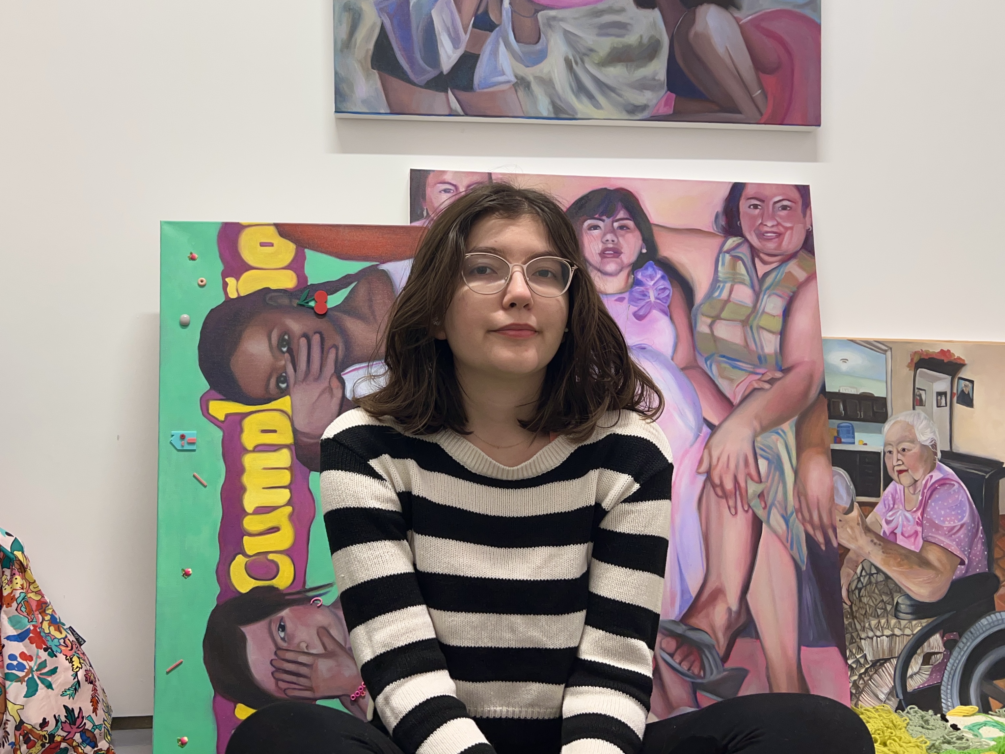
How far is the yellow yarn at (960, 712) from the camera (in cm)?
155.0
